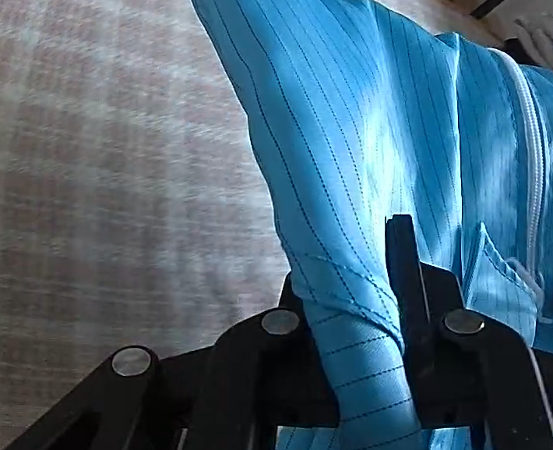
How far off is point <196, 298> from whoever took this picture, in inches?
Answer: 9.2 inches.
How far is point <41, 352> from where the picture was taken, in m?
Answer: 0.190 metres.
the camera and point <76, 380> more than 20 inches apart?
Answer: No.
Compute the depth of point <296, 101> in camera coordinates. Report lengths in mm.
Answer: 92 millimetres.
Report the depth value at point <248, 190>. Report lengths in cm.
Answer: 27.7 centimetres.
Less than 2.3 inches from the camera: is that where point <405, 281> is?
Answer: No.
